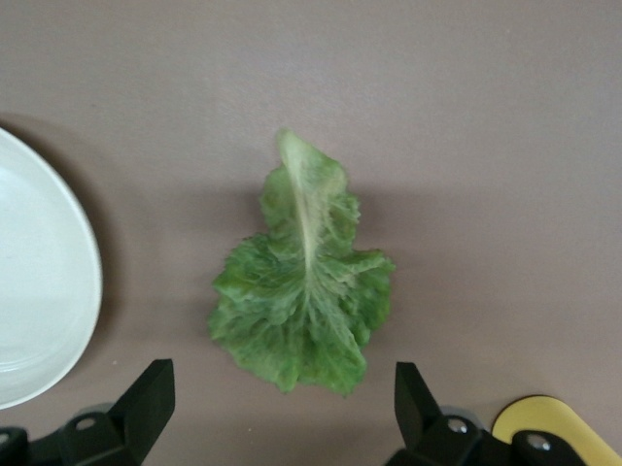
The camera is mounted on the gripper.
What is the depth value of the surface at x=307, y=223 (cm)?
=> 23.3 centimeters.
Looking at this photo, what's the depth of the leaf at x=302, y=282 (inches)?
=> 9.5 inches.
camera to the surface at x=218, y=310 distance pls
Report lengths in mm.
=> 247 millimeters.
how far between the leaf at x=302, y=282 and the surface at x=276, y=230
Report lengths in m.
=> 0.038 meters.
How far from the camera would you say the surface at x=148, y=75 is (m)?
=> 0.229 meters.
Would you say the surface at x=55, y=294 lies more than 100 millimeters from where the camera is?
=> Yep.
